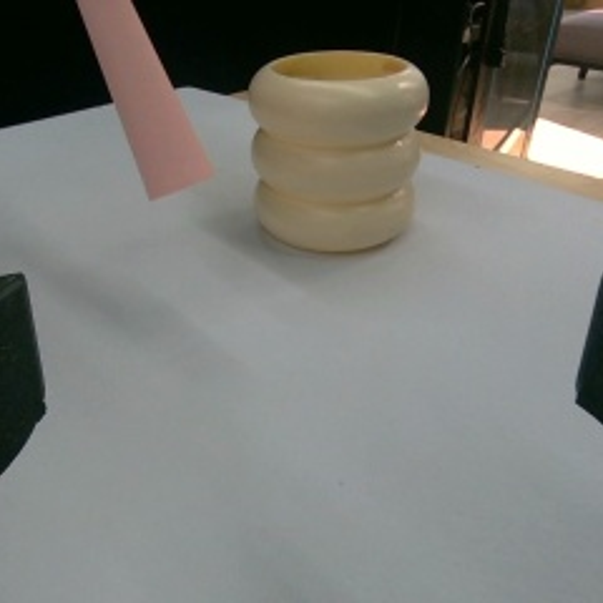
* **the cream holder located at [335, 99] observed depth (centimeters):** 27.8
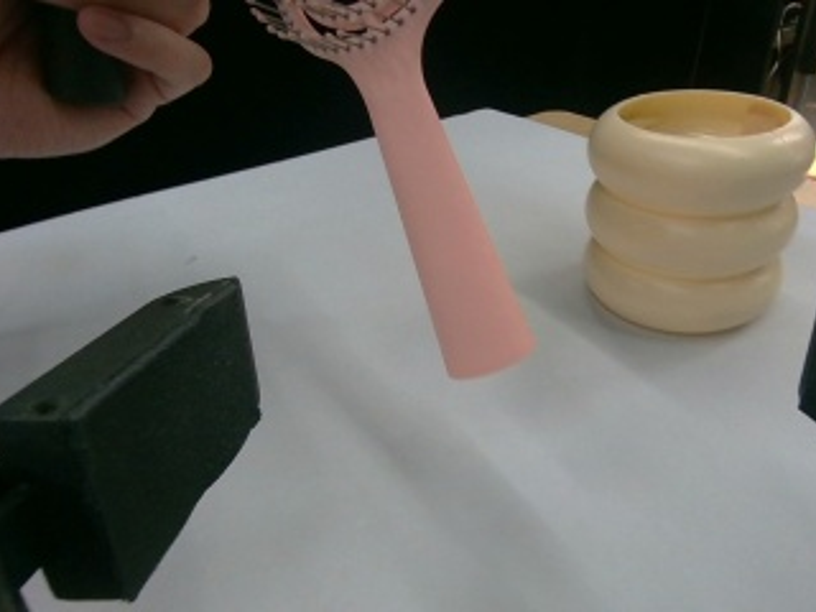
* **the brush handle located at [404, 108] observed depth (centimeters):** 17.4
